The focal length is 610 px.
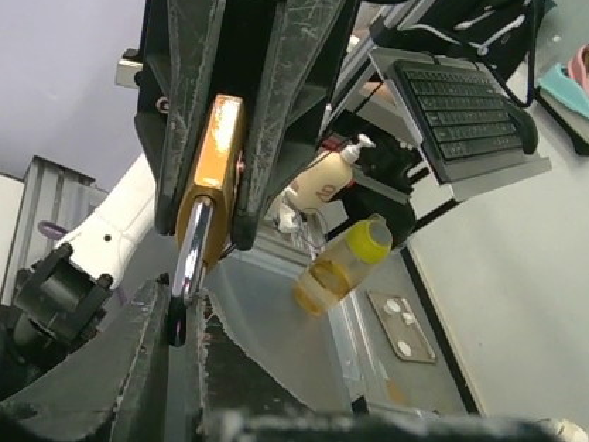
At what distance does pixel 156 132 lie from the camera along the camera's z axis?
20.1 cm

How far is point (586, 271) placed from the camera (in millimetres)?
2427

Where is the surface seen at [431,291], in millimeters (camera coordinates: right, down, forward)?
(627, 332, 2992)

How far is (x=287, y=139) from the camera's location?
0.696 ft

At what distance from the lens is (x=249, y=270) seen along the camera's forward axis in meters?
0.960

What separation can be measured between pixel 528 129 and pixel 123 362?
970 millimetres

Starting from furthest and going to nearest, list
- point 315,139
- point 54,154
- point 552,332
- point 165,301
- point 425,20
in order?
1. point 552,332
2. point 54,154
3. point 425,20
4. point 315,139
5. point 165,301

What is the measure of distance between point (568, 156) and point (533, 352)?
0.806 meters

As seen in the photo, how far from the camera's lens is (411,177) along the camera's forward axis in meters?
1.747

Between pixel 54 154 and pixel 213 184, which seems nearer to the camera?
pixel 213 184

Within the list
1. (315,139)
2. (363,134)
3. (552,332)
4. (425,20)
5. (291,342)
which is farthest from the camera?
(552,332)

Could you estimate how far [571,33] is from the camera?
9.389 feet

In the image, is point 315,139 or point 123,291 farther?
point 123,291

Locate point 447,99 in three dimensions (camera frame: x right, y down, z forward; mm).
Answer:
(175, -142, 753)

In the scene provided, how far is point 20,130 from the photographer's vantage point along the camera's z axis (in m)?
0.777

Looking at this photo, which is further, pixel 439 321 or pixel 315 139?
pixel 439 321

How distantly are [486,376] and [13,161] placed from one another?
227.0 cm

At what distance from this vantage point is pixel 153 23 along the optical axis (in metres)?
0.196

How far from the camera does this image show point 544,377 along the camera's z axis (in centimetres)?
242.8

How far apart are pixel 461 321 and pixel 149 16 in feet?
9.077

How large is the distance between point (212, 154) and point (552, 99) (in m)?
2.800

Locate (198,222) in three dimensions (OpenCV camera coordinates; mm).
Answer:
(-22, 0, 140)

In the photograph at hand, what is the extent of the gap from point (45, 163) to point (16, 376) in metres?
0.351
